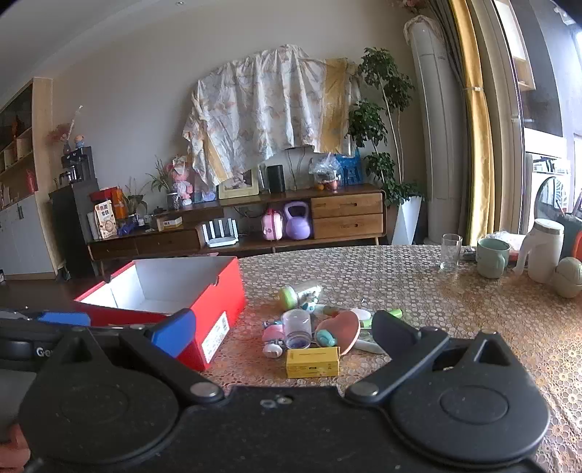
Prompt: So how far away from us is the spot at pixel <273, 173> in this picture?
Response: 2.01 m

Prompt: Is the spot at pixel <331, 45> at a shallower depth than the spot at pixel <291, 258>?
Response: nope

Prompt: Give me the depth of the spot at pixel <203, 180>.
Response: 2.00 m

